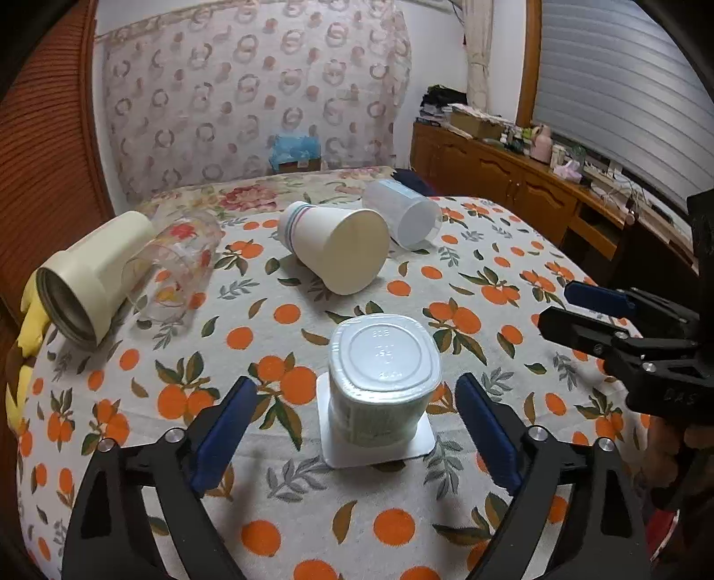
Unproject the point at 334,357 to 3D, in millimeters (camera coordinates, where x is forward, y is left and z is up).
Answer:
(110, 9, -22)

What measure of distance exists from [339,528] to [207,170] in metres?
2.20

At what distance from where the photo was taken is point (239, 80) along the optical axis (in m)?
1.30

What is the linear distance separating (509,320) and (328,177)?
4.152 feet

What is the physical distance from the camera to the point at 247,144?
5.427 feet

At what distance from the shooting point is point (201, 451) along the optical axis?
6.2 cm

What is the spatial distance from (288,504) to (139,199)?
2.36 m

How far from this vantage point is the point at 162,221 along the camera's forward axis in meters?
0.86

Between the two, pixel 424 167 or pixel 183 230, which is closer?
pixel 183 230

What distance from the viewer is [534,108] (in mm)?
1259

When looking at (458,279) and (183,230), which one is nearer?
(183,230)

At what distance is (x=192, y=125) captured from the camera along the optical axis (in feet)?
4.53

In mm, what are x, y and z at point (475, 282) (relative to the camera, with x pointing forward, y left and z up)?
(252, -117, 21)

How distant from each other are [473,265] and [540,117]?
1.97 m

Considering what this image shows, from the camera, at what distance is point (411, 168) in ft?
7.16

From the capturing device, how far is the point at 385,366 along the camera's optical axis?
0.352ft

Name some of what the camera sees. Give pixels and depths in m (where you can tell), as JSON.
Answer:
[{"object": "paper cup", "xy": [337, 243], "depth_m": 0.190}, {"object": "translucent plastic cup", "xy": [404, 214], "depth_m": 0.250}, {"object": "printed glass", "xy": [176, 263]}, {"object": "orange-patterned tablecloth", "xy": [469, 277], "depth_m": 0.256}, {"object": "cream flask", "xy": [91, 275]}]
